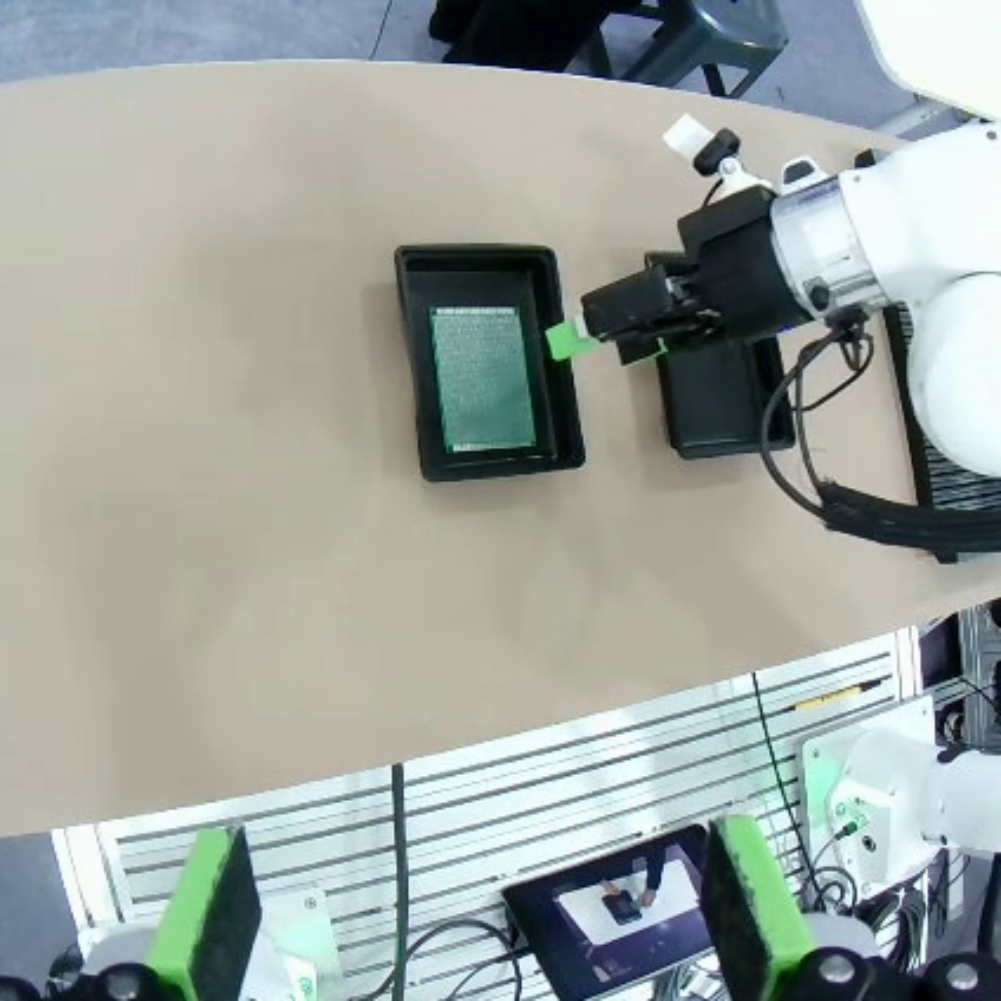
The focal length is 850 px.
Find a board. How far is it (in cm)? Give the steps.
Pixel: (489, 381)
Edges: (474, 308), (492, 448)
Size in the image = √((492 − 474)² + (448 − 308)²) = 141 px
Real size ≈ 11.9 cm
Distance from the camera = focal length × real size ÷ size in the image = 850 × 11.9 ÷ 141 = 71.7 cm
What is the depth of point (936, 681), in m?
2.042
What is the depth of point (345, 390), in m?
0.642
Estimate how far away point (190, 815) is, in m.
0.719
